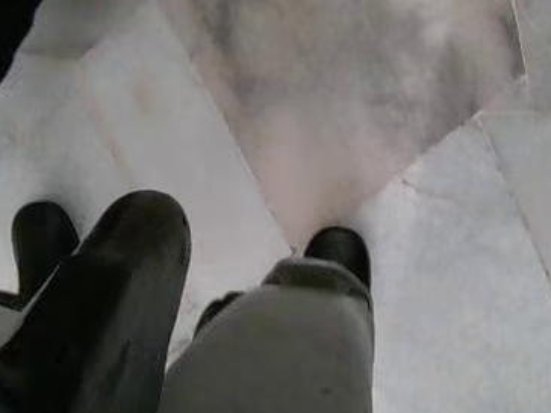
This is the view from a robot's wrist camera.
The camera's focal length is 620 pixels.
The spot at (44, 159) and the marble floor at pixel (335, 49) are 336 millimetres apart.
By my estimate, the marble floor at pixel (335, 49) is 621 millimetres from the camera.
The camera sees the spot at (235, 127) at a depth of 638 millimetres.
From the lens, the spot at (100, 280) is about 74 millimetres away.
